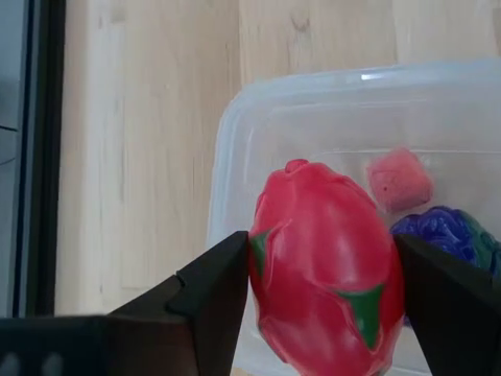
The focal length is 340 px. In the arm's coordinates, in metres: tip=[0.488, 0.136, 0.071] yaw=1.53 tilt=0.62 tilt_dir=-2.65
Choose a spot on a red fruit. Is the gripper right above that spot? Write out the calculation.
Red fruit: pixel (324, 282)
Going straight down, the gripper lands at: (326, 250)
Gap right in the picture ≈ 0.006 m
Gap up in the picture ≈ -0.009 m
Picture right, in the arm's axes = (cos(yaw), sin(yaw)) = (cos(1.53), sin(1.53)) = (0.041, 0.999)
Picture up, in the arm's axes = (-sin(yaw), cos(yaw)) = (-0.999, 0.041)
Move = gap right × picture right + gap up × picture up = 0.006 × (0.041, 0.999) + (-0.009) × (-0.999, 0.041) = (0.009, 0.006) m
Target = tip + move = (0.488, 0.136) + (0.009, 0.006) = (0.497, 0.142) m
Distance to move = √(0.009² + 0.006²) = 0.011 m
Lined up (within 0.02 m)? 0.011 < 0.02, so yes
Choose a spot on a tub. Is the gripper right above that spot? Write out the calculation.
Tub: pixel (272, 116)
Going straight down, the gripper lands at: (326, 250)
Gap right in the picture ≈ -0.042 m
Gap up in the picture ≈ 0.072 m
Picture right, in the arm's axes = (cos(yaw), sin(yaw)) = (cos(1.53), sin(1.53)) = (0.041, 0.999)
Picture up, in the arm's axes = (-sin(yaw), cos(yaw)) = (-0.999, 0.041)
Move = gap right × picture right + gap up × picture up = -0.042 × (0.041, 0.999) + 0.072 × (-0.999, 0.041) = (-0.074, -0.039) m
Target = tip + move = (0.488, 0.136) + (-0.074, -0.039) = (0.414, 0.097) m
Distance to move = √((-0.074)² + (-0.039)²) = 0.084 m
Lined up (within 0.02 m)? 0.084 ≥ 0.02, so no
